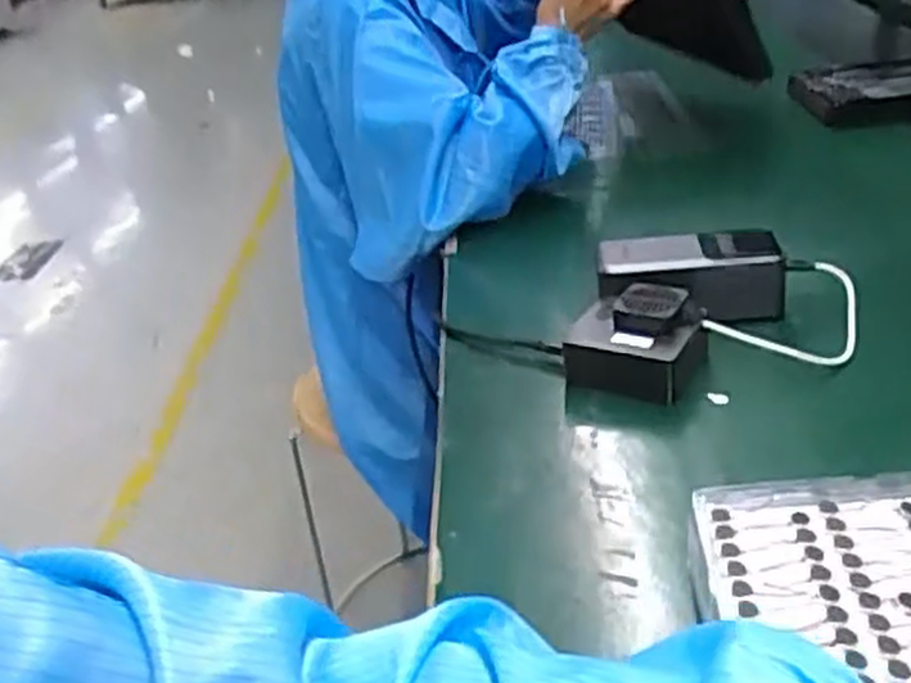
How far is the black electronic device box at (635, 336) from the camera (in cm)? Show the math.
Endpoints: (562, 344), (707, 344)
Actual size: about 9.5 cm
Size in pixels = 707 - 562 = 145 px
Focal length: about 960 px
Distance from the camera = focal length * actual size / size in pixels = 960 * 9.5 / 145 = 62.9 cm
